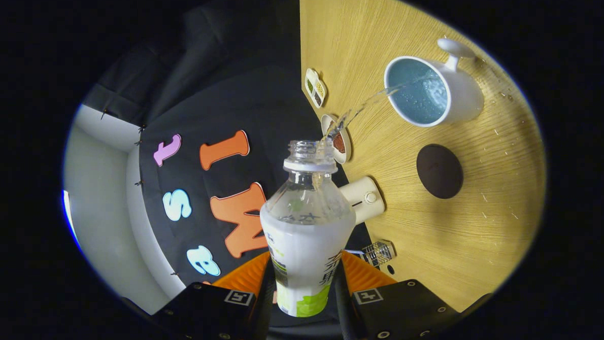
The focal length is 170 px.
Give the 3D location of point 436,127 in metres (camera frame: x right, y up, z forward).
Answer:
(0.191, 0.075, 0.173)

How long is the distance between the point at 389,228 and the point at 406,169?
0.761 ft

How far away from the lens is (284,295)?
10.6 centimetres

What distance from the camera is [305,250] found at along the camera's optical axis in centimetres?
7.9

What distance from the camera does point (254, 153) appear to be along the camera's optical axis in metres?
0.796

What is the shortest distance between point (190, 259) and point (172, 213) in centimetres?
35.4

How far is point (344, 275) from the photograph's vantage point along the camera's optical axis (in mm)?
87

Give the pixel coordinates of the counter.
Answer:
(482, 236)

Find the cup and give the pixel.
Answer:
[432,91]

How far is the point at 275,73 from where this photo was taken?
0.866 metres

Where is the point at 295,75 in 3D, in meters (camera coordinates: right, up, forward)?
(-0.043, 0.657, 0.856)

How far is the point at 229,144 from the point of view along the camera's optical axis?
0.815 m

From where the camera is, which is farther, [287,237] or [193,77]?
[193,77]

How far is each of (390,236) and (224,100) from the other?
1.133 metres

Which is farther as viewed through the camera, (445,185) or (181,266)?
(181,266)

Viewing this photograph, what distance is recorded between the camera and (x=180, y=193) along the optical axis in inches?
31.56

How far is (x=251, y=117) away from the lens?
2.738 feet

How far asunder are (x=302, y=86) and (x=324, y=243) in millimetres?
911

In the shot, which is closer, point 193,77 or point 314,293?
point 314,293
